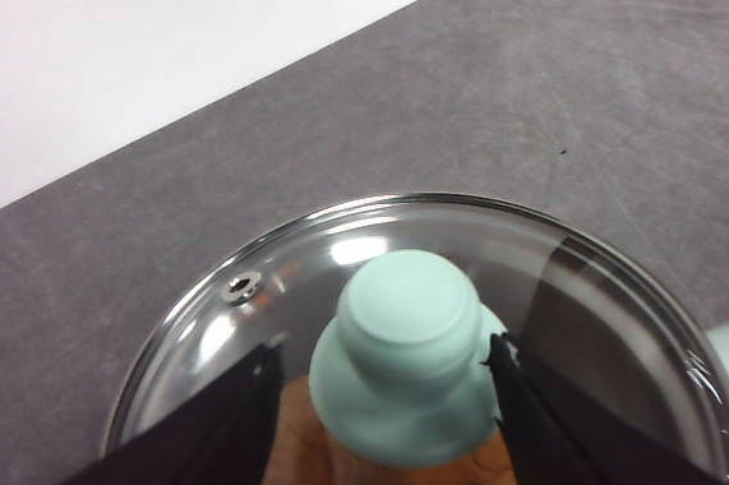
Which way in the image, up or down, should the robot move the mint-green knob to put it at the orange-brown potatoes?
down
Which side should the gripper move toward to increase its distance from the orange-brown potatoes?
right
